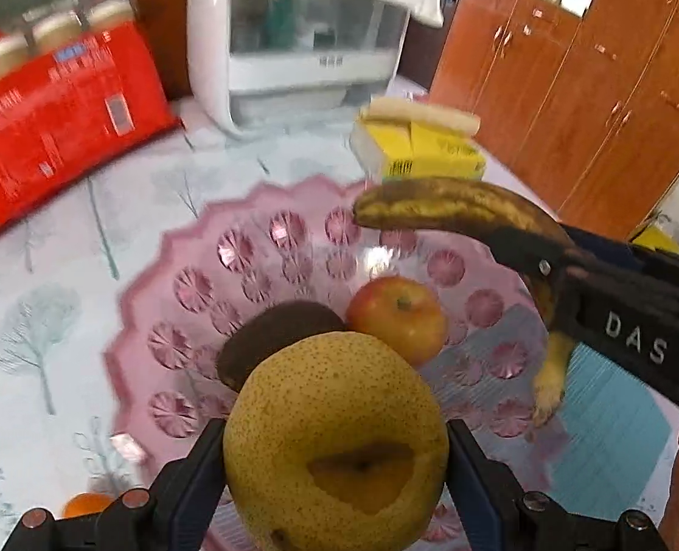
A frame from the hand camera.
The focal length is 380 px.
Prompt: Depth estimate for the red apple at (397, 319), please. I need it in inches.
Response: 8.8 in

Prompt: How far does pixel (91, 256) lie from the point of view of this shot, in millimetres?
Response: 288 mm

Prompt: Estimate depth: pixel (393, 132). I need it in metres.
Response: 0.386 m

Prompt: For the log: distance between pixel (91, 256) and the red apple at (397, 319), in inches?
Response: 10.7 in

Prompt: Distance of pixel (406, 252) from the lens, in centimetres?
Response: 29.2 cm

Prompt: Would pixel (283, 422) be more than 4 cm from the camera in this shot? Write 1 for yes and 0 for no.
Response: 1

